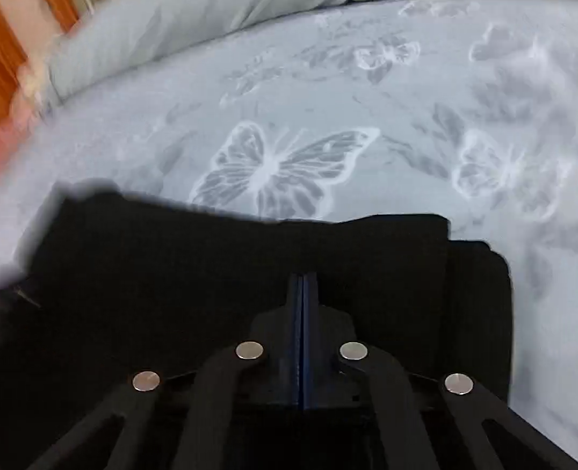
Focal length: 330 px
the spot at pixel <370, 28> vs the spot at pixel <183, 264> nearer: The spot at pixel <183, 264>.
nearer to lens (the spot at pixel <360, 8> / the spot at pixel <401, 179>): The spot at pixel <401, 179>.
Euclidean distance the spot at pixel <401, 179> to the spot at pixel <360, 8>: 38cm.
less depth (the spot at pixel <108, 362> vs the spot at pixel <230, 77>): The spot at pixel <108, 362>.
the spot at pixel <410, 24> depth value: 32cm.
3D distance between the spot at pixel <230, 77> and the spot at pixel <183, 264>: 30cm.
